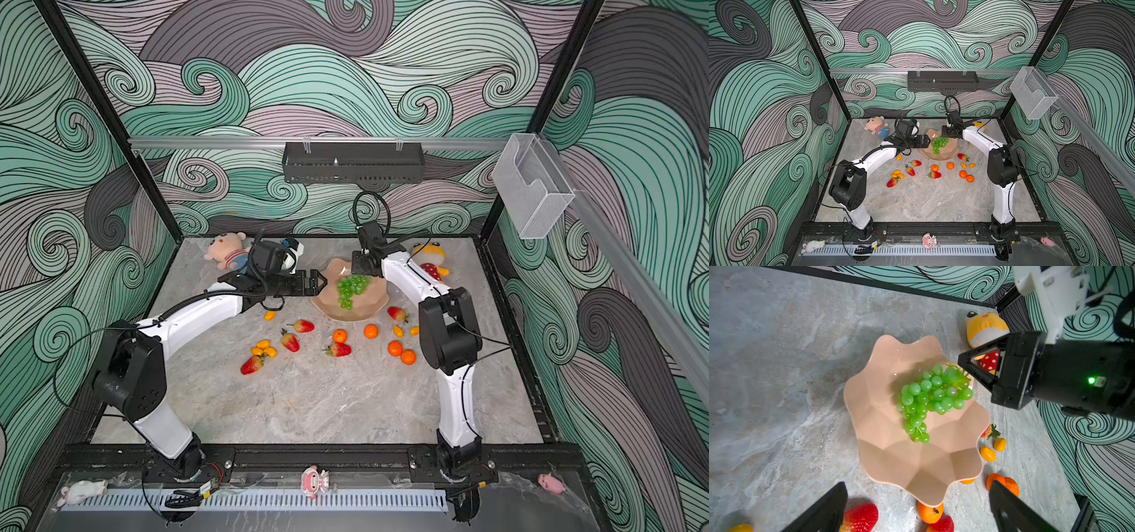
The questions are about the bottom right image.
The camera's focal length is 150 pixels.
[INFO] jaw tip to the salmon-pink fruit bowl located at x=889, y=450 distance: 144 millimeters.
